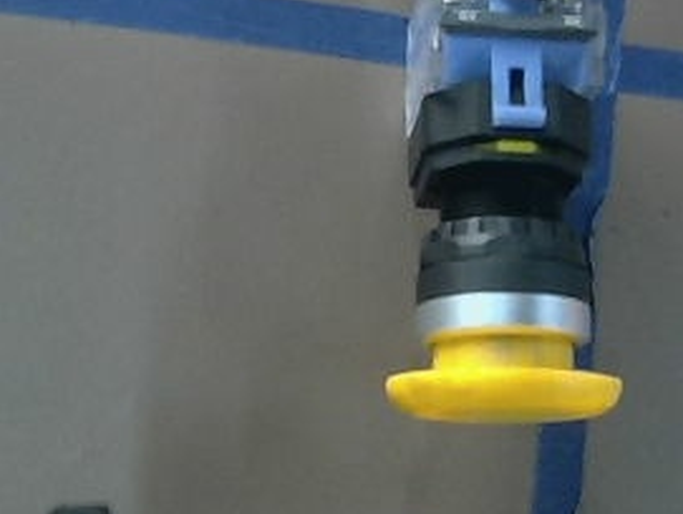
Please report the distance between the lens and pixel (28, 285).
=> Approx. 21.3 centimeters.
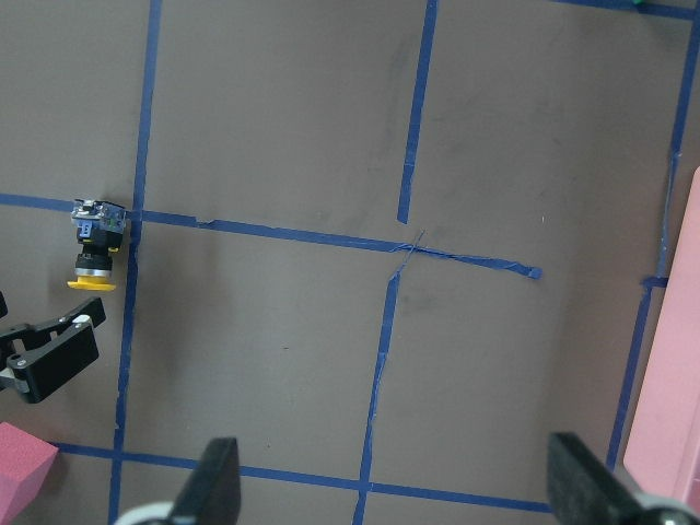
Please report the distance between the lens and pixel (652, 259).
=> Approx. 46.9 centimeters.
